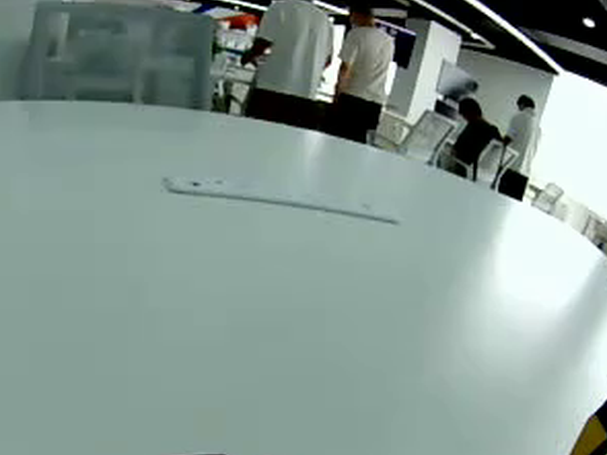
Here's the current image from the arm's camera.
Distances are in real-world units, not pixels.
The distance of the spot at pixel (523, 268) from the spot at pixel (165, 332) is about 582 millimeters.
From where the picture was taken, the spot at pixel (264, 165) is about 642 millimeters away.
The Euclidean distance from the spot at pixel (449, 369) to the spot at pixel (264, 211) measures 251 millimeters.
Straight-line distance, the spot at pixel (367, 243) to the spot at pixel (264, 165): 241 millimeters.
From the lens, the spot at pixel (165, 332) is about 229 millimeters away.
